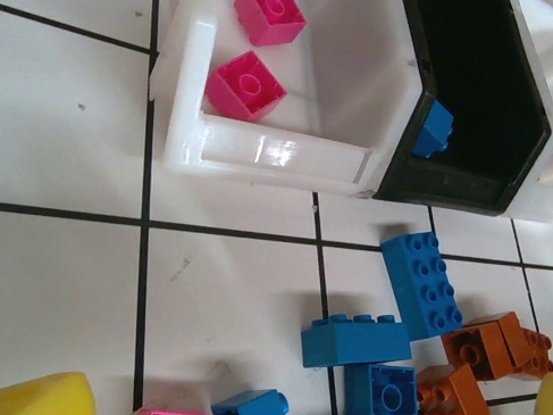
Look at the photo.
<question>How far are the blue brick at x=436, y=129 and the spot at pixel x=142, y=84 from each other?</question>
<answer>189 mm</answer>
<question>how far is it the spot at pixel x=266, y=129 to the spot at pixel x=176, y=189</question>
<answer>57 mm</answer>
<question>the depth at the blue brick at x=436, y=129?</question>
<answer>302 mm</answer>
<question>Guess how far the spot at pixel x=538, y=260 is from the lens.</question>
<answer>367 mm</answer>
